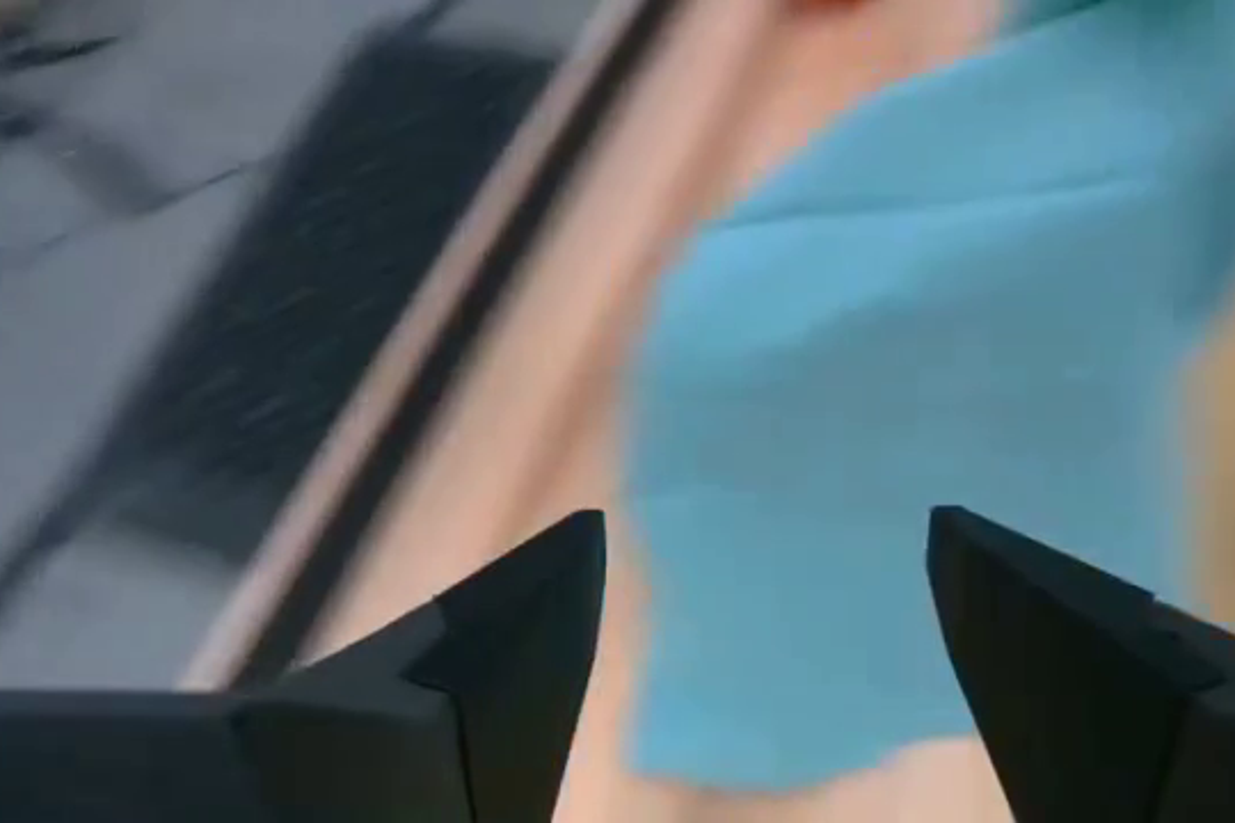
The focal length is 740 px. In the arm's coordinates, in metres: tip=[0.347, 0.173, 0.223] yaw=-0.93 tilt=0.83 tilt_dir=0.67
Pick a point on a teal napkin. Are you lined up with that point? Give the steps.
Teal napkin: pixel (934, 316)
Spot straight below the gripper: (750, 715)
Gap right in the image ≈ 0.099 m
Gap up in the image ≈ 0.189 m
Image right, in the arm's axes = (cos(yaw), sin(yaw)) = (cos(-0.93), sin(-0.93)) = (0.598, -0.802)
Image up, in the arm's axes = (-sin(yaw), cos(yaw)) = (0.802, 0.598)
Move = gap right × image right + gap up × image up = 0.099 × (0.598, -0.802) + 0.189 × (0.802, 0.598) = (0.211, 0.034) m
Goal = tip + move = (0.347, 0.173) + (0.211, 0.034) = (0.558, 0.207) m
Length of the move = √(0.211² + 0.034²) = 0.214 m
Lined up (within 0.02 m)? 0.214 ≥ 0.02, so no
